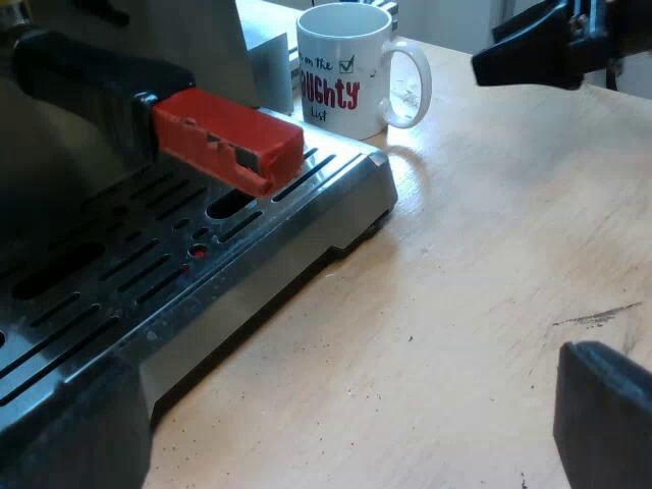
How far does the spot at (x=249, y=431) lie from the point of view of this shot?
About 32.8 cm.
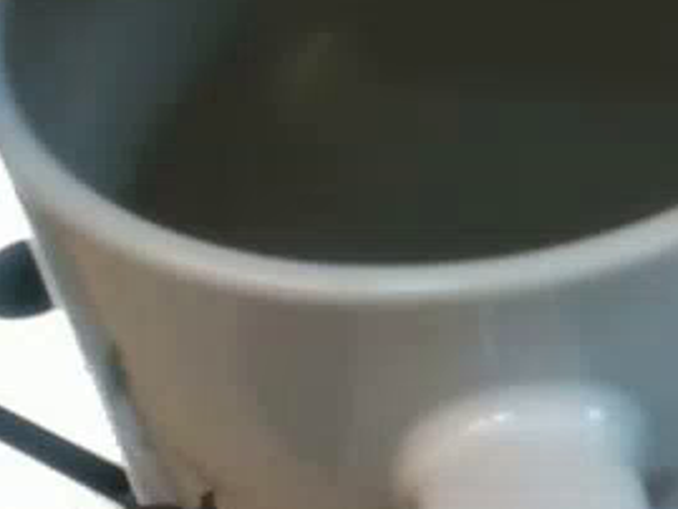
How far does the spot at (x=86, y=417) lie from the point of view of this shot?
About 22.9 cm.
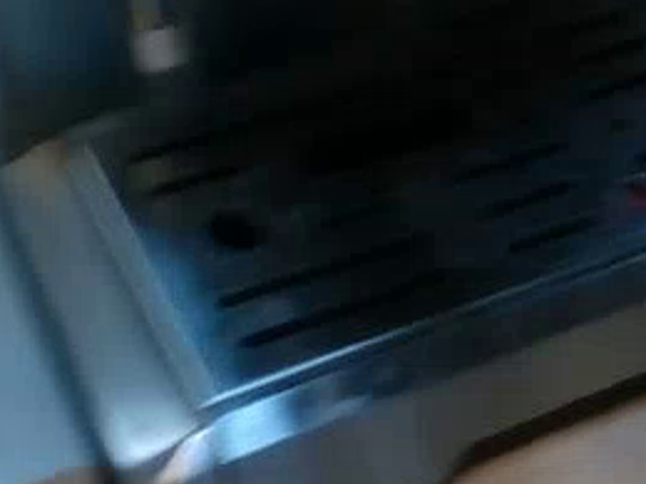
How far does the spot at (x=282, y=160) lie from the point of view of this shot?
About 43.7 cm.
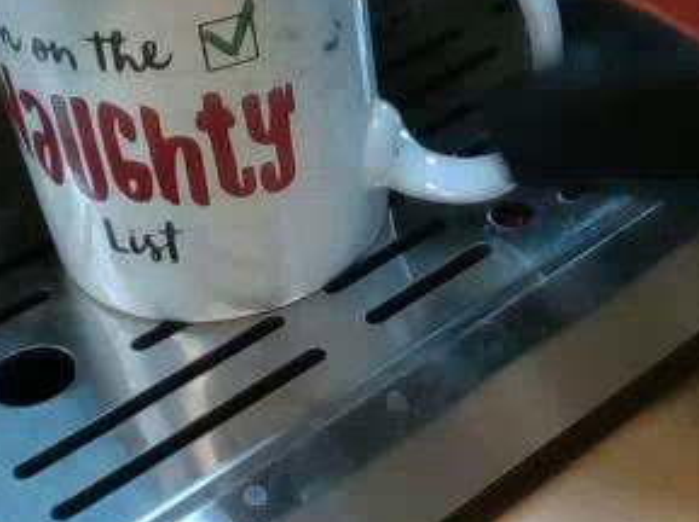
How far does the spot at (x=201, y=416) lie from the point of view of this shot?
About 31.1 cm.
